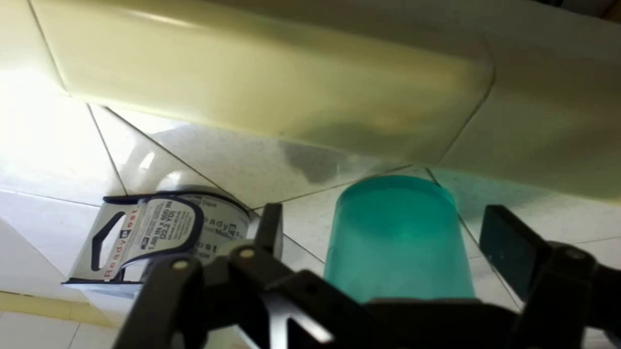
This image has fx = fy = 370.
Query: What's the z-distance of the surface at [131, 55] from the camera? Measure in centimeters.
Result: 12.9 cm
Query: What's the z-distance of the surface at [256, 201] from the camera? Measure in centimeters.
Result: 21.7 cm
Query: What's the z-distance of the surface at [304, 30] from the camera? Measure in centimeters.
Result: 12.1 cm
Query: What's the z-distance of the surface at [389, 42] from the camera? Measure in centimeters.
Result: 12.5 cm
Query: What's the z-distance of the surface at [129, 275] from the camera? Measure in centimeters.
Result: 18.9 cm
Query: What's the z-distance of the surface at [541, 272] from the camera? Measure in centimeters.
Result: 9.8 cm
